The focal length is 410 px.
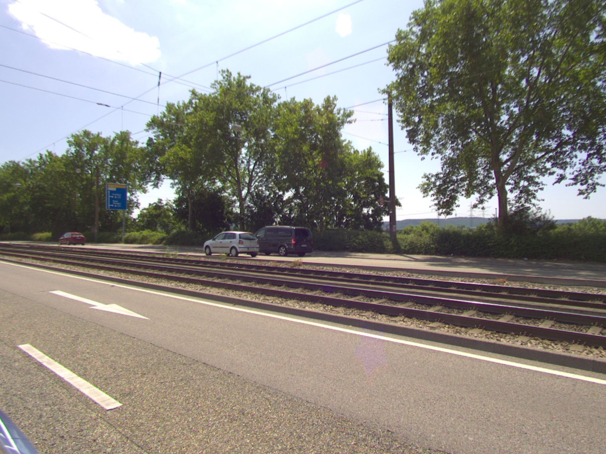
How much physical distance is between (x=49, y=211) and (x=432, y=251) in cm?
6840

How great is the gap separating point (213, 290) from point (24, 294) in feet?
15.1

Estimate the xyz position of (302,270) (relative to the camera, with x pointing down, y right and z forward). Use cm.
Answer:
(167, 1, 1591)

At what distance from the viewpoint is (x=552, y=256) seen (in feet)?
69.9

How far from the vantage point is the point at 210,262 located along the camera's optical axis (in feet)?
68.1

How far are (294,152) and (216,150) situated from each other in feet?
23.0

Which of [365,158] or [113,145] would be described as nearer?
[365,158]

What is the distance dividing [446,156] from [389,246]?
731cm

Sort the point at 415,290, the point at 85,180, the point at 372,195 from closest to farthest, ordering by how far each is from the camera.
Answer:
the point at 415,290
the point at 372,195
the point at 85,180

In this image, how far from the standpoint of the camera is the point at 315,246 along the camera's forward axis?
78.1ft

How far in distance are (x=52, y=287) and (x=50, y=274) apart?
4.56m

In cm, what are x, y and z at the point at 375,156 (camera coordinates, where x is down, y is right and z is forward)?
(-560, 600, 3292)

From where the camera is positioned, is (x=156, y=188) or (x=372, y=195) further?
(x=156, y=188)

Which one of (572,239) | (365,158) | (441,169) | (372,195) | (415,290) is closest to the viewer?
(415,290)

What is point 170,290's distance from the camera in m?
10.1

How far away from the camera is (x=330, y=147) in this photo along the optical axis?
30.7 m

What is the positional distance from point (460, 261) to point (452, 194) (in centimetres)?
679

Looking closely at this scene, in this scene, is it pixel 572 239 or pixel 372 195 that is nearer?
pixel 572 239

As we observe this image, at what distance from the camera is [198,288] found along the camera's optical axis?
1115cm

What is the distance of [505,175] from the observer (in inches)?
955

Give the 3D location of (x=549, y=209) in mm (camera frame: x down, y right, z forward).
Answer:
(-972, 14480, 23121)

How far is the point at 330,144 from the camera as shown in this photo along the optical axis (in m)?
31.0

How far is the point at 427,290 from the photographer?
10.1 m
